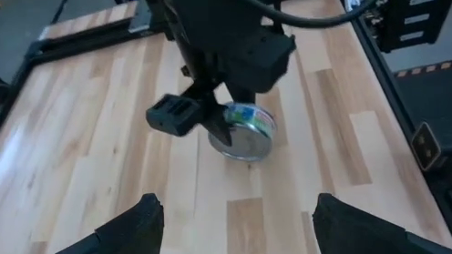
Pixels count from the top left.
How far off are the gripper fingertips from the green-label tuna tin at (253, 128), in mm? About 246 millimetres.
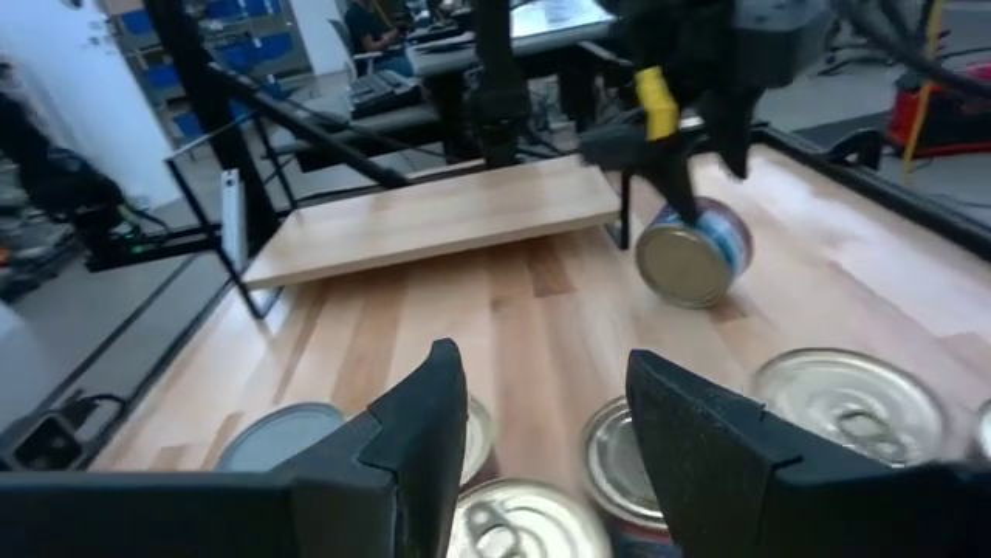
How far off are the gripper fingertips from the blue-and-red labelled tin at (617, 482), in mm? About 158 millimetres.
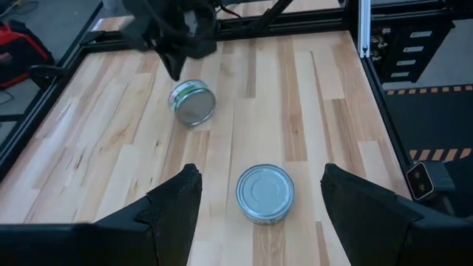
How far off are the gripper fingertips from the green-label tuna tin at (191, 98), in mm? About 358 millimetres.
